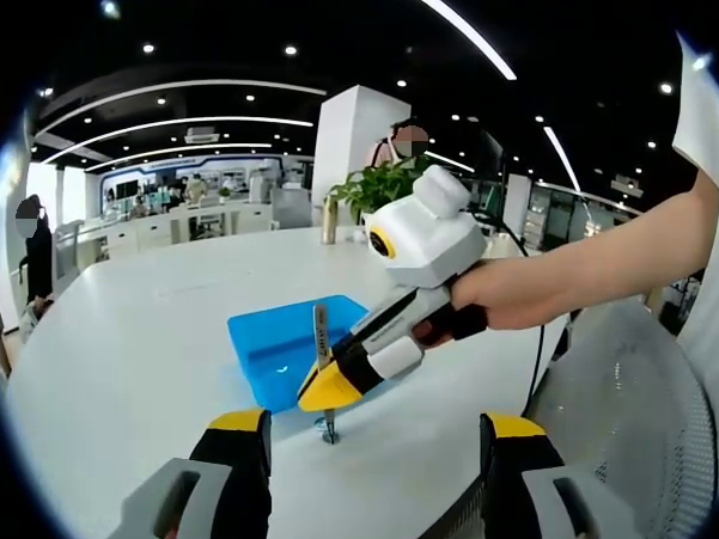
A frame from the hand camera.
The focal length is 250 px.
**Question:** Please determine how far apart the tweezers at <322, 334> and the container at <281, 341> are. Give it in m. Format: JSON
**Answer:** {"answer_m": 0.166}

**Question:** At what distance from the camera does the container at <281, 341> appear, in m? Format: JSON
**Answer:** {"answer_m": 0.310}

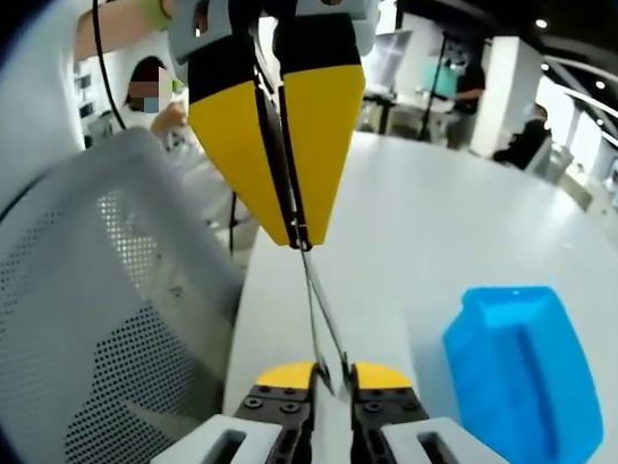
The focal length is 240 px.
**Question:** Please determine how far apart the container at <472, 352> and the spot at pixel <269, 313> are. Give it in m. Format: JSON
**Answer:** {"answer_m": 0.156}

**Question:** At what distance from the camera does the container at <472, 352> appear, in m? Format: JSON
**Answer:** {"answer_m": 0.119}

